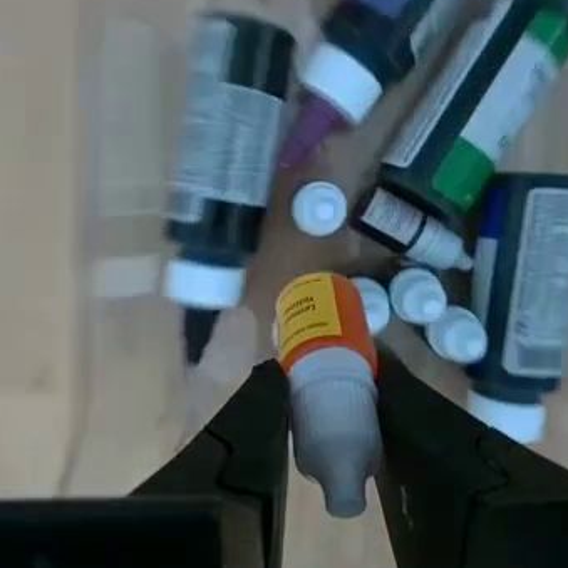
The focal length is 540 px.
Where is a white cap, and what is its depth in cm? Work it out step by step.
Location: (320, 203)
Edge pixels: (319, 181), (319, 235)
Apparent span = 235 - 181 = 54 px
Physical span ≈ 1.8 cm
Distance from the camera = focal length * physical span / apparent span = 540 * 1.8 / 54 = 18.0 cm
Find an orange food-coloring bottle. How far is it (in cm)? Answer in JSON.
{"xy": [327, 357], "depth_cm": 9.9}
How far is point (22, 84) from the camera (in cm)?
20.8
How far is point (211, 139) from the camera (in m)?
0.17
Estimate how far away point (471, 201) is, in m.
0.19
